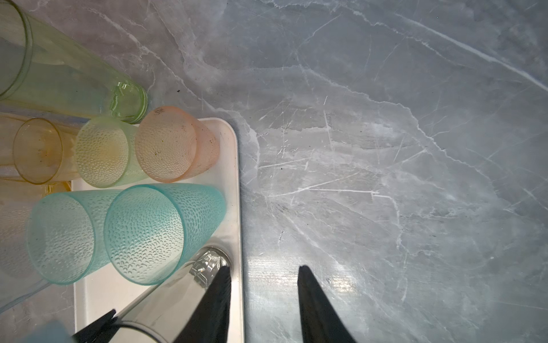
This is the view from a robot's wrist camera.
### Quick one: depth of point column 422, row 43 (cm)? Just the number.
23.5

### Quick one: depth of point column 246, row 210 (cm)? Just the number.
26.8

### Quick one: depth of point column 232, row 248 (cm)? Just the number.
26.7

### Quick one: depth of point column 206, row 46 (cm)? Just the number.
28.0

### Quick one: depth of point column 110, row 217 (cm)? Just the number.
16.7

### Quick one: depth of point column 409, row 73 (cm)? Just the number.
23.7

### distance point column 110, row 217 and point column 422, row 43
(in cm) Just the number.
37.9

### how far is it point column 232, row 248 to point column 246, row 210
(in cm) Just the number.
5.2

